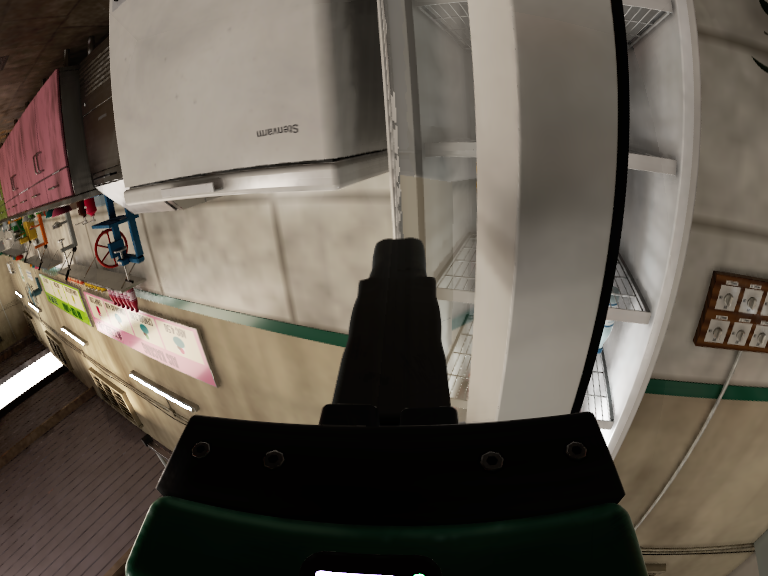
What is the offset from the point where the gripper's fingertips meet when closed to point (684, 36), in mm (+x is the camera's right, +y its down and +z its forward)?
(529, -434, 214)

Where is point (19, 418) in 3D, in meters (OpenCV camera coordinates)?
(-6.892, 2.467, 4.114)

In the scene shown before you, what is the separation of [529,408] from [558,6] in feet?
0.585

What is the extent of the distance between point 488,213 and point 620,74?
0.295 feet

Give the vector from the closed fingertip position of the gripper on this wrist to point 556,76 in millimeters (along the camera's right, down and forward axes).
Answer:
(54, -60, -62)

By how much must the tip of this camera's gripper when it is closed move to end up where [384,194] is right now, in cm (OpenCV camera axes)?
(-0.6, -34.2, 119.9)

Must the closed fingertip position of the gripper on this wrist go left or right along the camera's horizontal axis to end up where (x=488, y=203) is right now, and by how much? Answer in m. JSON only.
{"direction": "right", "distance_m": 0.039}

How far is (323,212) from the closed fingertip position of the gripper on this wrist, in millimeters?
1400

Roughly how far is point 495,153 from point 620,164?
2.30 inches

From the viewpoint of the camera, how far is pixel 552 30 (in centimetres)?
9.8

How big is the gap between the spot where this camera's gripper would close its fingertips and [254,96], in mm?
712

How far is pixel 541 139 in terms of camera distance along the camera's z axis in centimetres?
11.5

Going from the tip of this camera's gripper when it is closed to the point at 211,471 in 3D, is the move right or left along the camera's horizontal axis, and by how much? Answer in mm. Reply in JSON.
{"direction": "left", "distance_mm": 38}

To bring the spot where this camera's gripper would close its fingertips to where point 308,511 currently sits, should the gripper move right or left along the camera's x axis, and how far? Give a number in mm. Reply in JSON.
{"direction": "left", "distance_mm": 19}

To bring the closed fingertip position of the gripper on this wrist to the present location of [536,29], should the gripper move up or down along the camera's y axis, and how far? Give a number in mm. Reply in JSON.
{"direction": "up", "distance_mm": 75}

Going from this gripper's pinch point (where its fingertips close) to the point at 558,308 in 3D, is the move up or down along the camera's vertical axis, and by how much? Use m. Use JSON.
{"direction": "down", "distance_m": 0.024}

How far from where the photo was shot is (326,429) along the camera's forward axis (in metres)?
0.062

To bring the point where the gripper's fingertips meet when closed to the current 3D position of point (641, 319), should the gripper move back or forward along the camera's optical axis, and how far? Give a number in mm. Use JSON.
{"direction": "forward", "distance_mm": 481}

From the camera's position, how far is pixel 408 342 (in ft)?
0.322

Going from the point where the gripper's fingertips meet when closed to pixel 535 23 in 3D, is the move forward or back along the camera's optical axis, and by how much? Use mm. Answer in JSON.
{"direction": "back", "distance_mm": 71}
